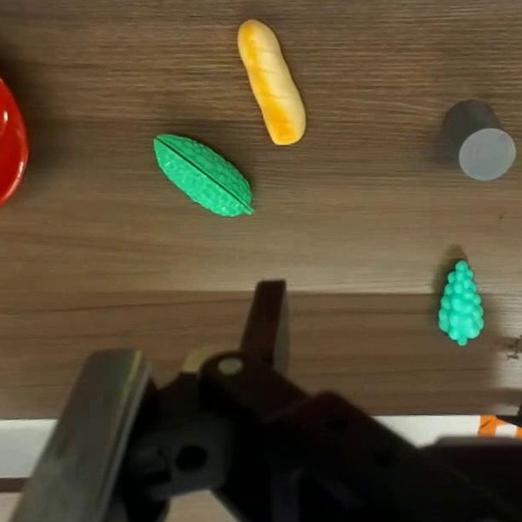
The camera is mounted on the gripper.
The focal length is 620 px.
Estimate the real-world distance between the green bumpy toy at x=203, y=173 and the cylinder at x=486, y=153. 0.221 m
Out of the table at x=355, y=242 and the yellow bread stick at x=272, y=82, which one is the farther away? The table is farther.
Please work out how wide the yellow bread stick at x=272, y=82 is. Looks like 0.032 m.
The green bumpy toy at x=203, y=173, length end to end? 0.097 m.
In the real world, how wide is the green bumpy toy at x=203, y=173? Close to 0.042 m.
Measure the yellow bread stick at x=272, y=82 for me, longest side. Roughly 0.101 m.
